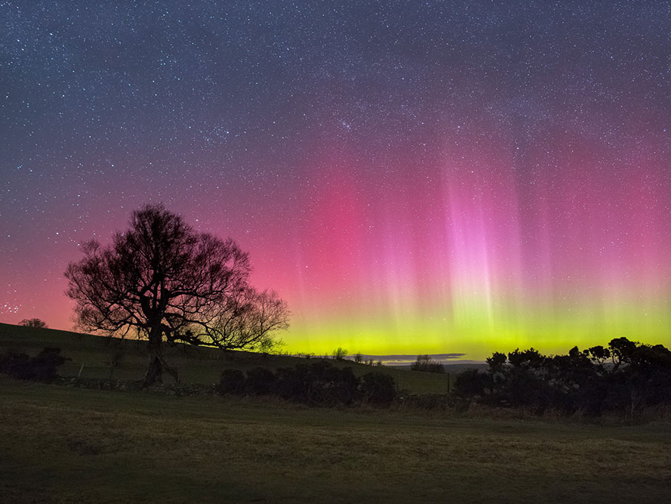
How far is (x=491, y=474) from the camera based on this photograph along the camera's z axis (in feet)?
35.0

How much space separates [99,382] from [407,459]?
23.4 m

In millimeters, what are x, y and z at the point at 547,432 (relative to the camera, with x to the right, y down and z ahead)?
(6634, 5652, 17895)

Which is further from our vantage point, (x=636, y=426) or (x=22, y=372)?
(x=22, y=372)

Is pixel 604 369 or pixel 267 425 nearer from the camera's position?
pixel 267 425

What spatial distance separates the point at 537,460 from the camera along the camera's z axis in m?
12.0

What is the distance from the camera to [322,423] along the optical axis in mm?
18635

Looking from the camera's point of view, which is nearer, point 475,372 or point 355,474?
point 355,474

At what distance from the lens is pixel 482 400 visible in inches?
1012

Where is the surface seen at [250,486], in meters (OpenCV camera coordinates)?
(-1.40, 3.83, 9.24)

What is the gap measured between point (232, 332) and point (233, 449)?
21.0 meters

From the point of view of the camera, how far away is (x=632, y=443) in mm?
14683

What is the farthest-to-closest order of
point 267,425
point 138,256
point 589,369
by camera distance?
point 138,256 > point 589,369 > point 267,425

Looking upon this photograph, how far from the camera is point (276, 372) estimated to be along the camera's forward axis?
94.5ft

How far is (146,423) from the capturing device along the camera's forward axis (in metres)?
15.3

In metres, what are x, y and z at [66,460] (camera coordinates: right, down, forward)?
(-5.11, 3.96, 10.65)

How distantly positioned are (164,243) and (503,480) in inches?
1028

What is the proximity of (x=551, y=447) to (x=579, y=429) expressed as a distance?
21.4 feet

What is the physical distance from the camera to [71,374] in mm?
36353

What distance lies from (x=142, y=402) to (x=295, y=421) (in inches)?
321

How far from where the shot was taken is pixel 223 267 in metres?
33.2

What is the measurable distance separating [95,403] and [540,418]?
16911 millimetres

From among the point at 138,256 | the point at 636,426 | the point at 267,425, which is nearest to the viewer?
the point at 267,425
